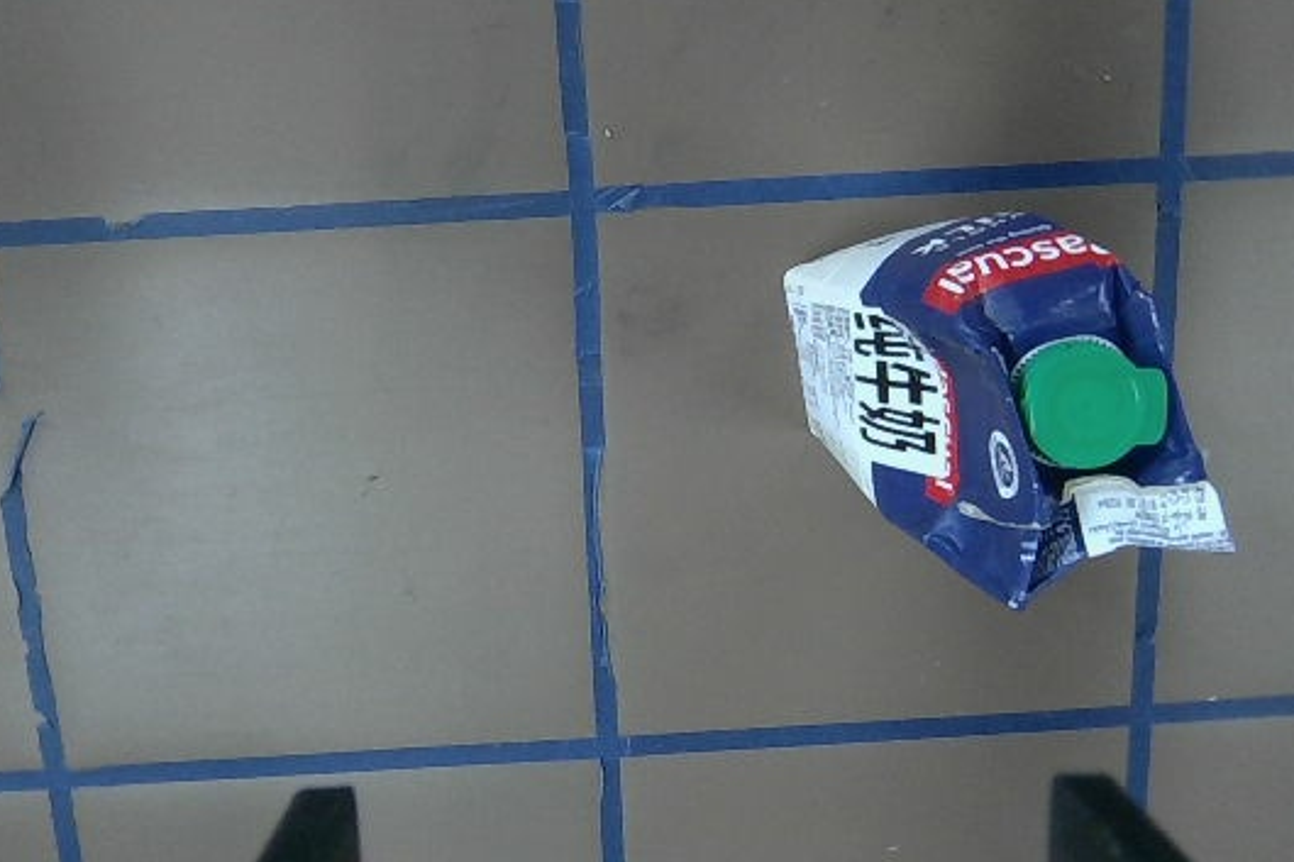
[request] I'm wondering whether the green cap at <1092, 406> is less wide than 2 centimeters. Reply YES or NO.
[reply] NO.
[request] How much distance separates the camera from the green cap at <1092, 406>?
[reply] 27.7 centimeters.
